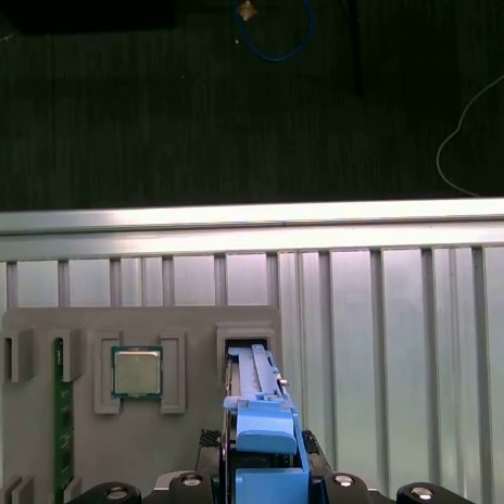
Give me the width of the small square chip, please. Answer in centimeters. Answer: 3.5cm.
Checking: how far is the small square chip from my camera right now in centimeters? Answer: 30.4cm.
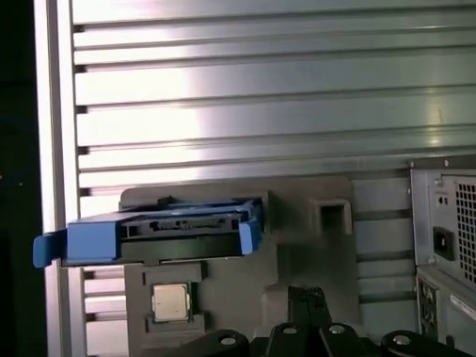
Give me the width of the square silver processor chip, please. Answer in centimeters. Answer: 3.3cm.
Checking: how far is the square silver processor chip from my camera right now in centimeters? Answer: 33.4cm.
